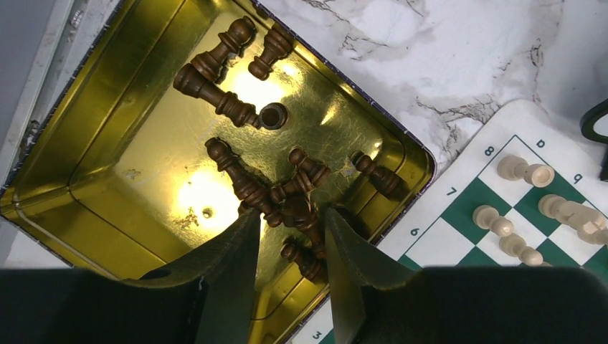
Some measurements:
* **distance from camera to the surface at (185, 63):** 19.4 cm.
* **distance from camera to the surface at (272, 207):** 20.0 cm.
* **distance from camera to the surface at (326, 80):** 19.7 cm.
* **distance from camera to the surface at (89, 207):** 20.7 cm.
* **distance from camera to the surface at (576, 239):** 22.4 cm.
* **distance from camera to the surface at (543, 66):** 19.9 cm.
